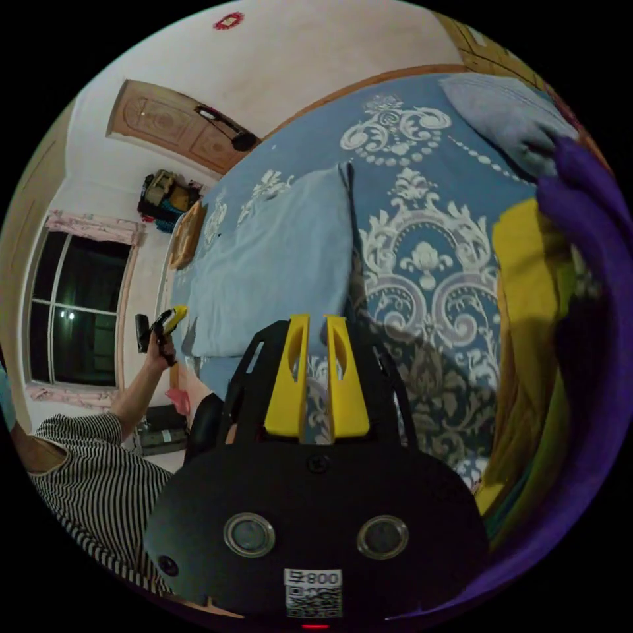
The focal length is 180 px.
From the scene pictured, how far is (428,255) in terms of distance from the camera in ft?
0.70

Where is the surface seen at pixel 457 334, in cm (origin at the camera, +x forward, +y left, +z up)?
(18.6, -16.9, -1.3)

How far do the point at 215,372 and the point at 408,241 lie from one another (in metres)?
0.60

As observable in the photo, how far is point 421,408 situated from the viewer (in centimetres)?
19.9

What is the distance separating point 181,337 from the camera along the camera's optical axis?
80.5 cm

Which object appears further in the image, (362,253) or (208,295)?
(208,295)

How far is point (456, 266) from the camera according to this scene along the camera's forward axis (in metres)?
0.19

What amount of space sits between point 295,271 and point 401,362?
245 mm

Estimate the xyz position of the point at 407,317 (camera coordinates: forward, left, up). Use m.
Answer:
(0.226, -0.117, 0.008)

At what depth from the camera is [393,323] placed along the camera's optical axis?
0.777ft

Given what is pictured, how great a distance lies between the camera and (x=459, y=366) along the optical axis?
0.18 metres

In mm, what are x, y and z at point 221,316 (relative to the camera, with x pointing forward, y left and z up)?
(504, 286, 20)

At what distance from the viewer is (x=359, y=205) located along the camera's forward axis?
0.28m

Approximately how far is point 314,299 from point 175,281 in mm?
1227

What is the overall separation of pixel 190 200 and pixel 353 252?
11.521ft

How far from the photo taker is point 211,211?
0.78 m

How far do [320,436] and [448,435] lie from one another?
0.643ft

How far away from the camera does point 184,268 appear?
927mm

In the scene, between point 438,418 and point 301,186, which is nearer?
point 438,418

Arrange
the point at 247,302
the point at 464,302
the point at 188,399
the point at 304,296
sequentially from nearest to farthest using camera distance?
1. the point at 464,302
2. the point at 304,296
3. the point at 247,302
4. the point at 188,399

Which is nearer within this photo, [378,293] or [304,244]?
[378,293]

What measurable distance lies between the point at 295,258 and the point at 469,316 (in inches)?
12.23

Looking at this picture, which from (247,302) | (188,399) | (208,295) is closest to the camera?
(247,302)
